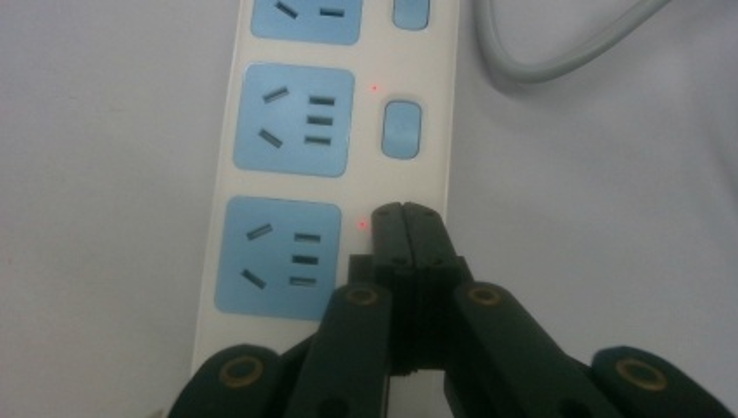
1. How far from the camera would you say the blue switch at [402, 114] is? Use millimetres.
The range from the camera to the blue switch at [402, 114] is 117 millimetres.
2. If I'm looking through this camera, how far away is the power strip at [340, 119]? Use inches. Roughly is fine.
The camera is separated from the power strip at [340, 119] by 5 inches.
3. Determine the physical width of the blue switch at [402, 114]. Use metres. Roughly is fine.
The estimated width of the blue switch at [402, 114] is 0.01 metres.
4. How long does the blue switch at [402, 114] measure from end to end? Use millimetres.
Judging from the image, the blue switch at [402, 114] is about 18 millimetres long.
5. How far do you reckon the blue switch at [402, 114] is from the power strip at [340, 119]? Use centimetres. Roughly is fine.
The straight-line distance between the blue switch at [402, 114] and the power strip at [340, 119] is 2 centimetres.
